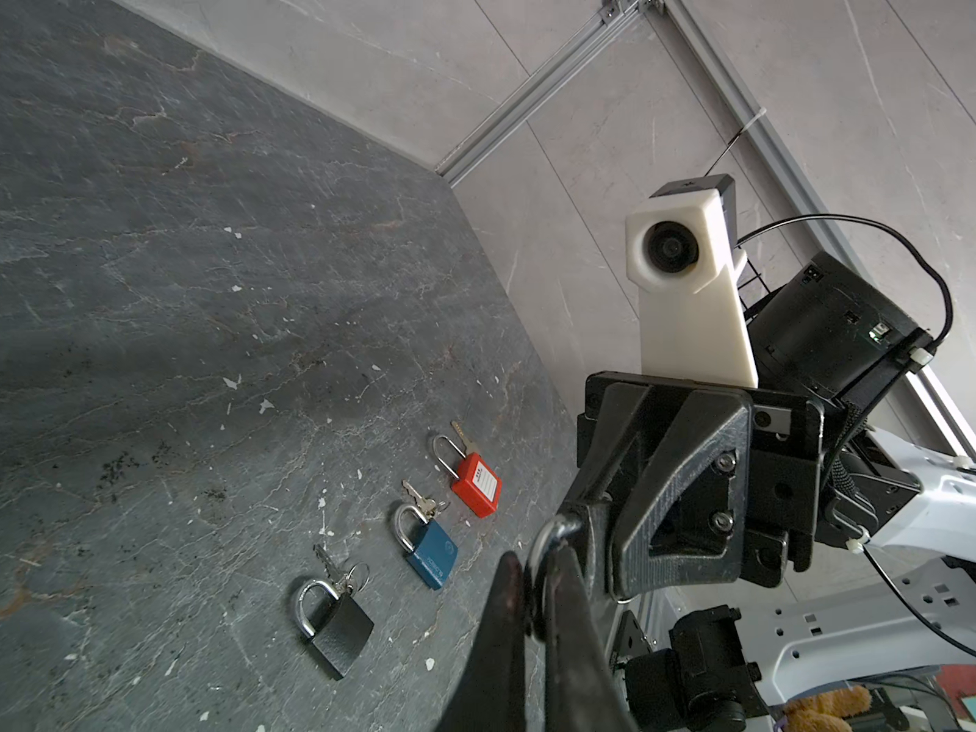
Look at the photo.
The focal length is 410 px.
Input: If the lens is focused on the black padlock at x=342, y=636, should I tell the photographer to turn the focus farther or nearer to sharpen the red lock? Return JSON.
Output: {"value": "farther"}
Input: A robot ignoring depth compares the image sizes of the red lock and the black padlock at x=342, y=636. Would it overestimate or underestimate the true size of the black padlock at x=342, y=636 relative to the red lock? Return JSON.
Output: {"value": "overestimate"}
